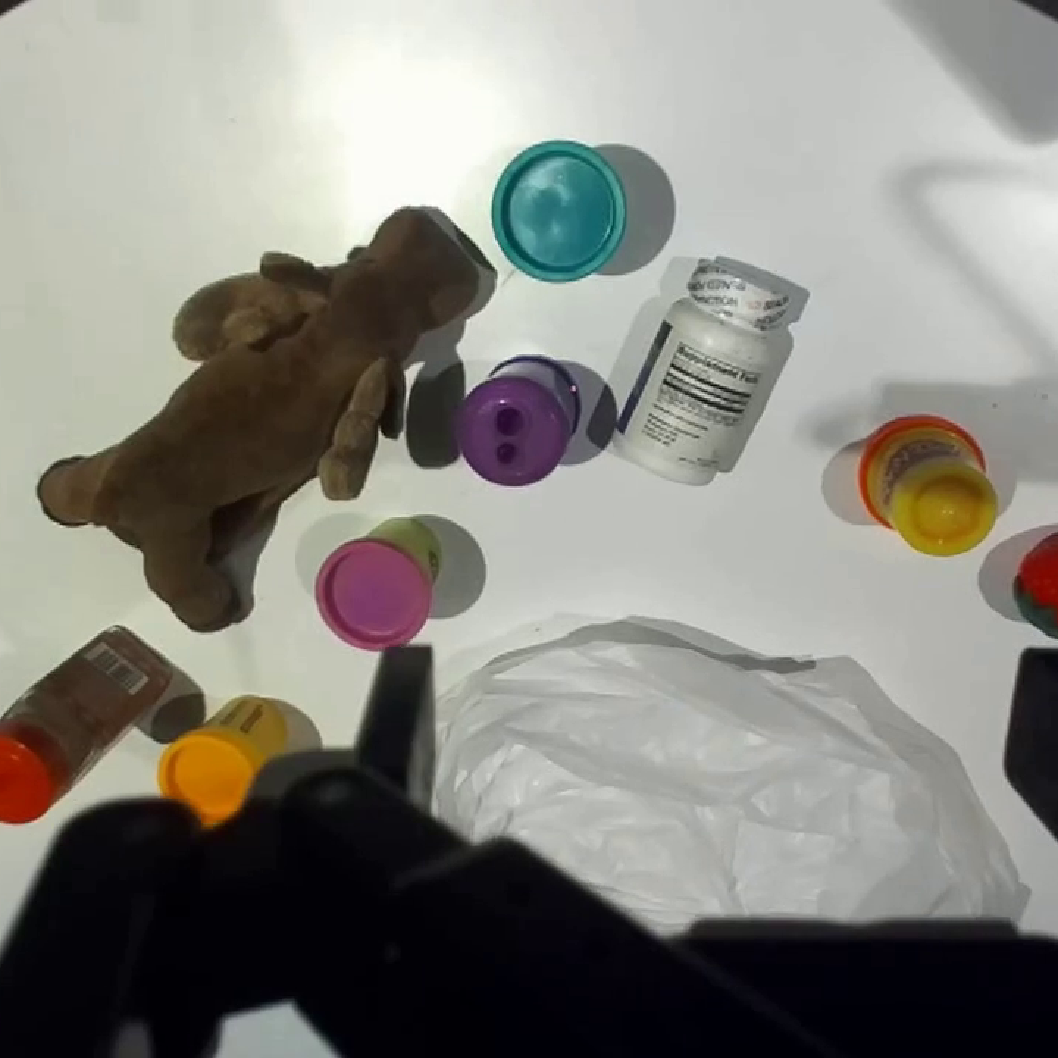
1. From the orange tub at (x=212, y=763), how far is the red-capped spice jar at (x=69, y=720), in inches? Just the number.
2.6
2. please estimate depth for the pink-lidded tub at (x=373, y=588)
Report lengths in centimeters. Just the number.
46.2
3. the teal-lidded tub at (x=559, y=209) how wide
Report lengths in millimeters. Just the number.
50
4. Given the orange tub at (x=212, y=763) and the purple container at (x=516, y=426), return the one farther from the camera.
orange tub
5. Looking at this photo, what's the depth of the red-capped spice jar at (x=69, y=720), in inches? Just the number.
18.7
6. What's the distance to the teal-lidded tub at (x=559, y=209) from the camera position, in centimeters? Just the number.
40.1
